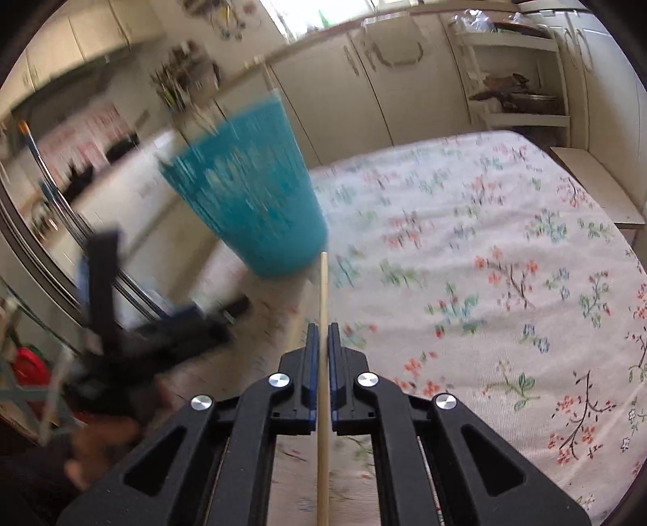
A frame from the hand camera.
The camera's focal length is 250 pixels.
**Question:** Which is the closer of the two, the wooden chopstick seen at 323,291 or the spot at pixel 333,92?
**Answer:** wooden chopstick seen at 323,291

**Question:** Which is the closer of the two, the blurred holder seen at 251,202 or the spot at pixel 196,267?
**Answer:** blurred holder seen at 251,202

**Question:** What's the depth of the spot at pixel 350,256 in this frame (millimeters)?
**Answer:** 235

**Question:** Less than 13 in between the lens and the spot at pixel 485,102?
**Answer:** no

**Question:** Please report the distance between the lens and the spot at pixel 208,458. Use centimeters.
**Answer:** 5.3

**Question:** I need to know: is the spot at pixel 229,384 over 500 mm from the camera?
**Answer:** no

